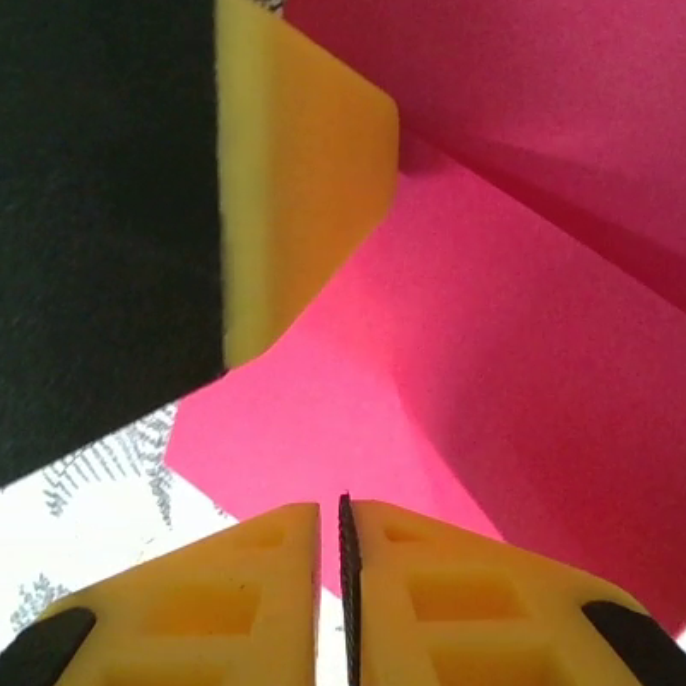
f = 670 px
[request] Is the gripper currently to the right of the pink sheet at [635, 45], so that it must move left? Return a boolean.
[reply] False
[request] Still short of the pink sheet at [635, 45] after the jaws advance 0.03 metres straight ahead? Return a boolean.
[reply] False
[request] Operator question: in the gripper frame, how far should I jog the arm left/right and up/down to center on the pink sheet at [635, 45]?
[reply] Right 0.037 metres, up 0.063 metres
